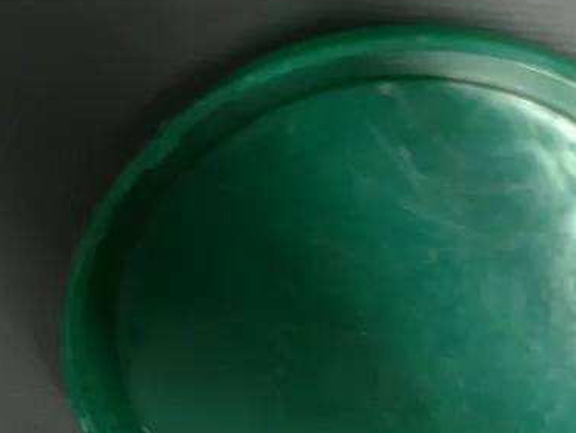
What depth does the camera see pixel (x=265, y=108) at? roughly 11.5 cm
I'm wondering how far pixel (x=16, y=427) is from pixel (x=265, y=108). roughly 6.4 cm
How far does the camera sit from pixel (x=182, y=373)? roughly 13.0 cm
If I'm looking through this camera, how far away is pixel (x=484, y=267)? roughly 12.2 cm
